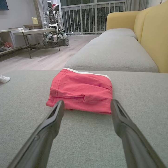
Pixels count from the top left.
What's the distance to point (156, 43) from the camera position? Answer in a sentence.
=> The depth of point (156, 43) is 776 millimetres.
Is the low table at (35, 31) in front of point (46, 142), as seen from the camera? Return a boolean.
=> False
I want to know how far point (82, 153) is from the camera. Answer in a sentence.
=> Point (82, 153) lies at roughly 185 millimetres from the camera.
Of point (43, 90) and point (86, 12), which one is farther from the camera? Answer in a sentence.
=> When point (86, 12) and point (43, 90) are compared by camera distance, the farther is point (86, 12).
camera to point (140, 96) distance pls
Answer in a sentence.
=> Relative to the camera, point (140, 96) sits at a depth of 295 millimetres.
